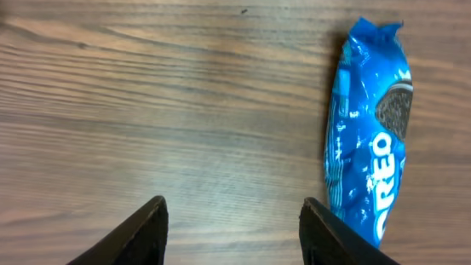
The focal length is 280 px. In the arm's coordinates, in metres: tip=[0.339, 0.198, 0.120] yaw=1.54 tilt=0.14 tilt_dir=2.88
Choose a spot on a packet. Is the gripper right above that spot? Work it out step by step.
Packet: pixel (372, 95)
Spot straight below the gripper: (228, 107)
Offset right in the image ≈ 0.094 m
Offset up in the image ≈ 0.018 m
Image right, in the arm's axes = (cos(yaw), sin(yaw)) = (cos(1.54), sin(1.54)) = (0.031, 1.000)
Image up, in the arm's axes = (-sin(yaw), cos(yaw)) = (-1.000, 0.031)
Move = offset right × image right + offset up × image up = 0.094 × (0.031, 1.000) + 0.018 × (-1.000, 0.031) = (-0.015, 0.095) m
Goal = tip + move = (0.339, 0.198) + (-0.015, 0.095) = (0.324, 0.293) m
Distance to move = √((-0.015)² + 0.095²) = 0.096 m
Lined up (within 0.02 m)? 0.096 ≥ 0.02, so no
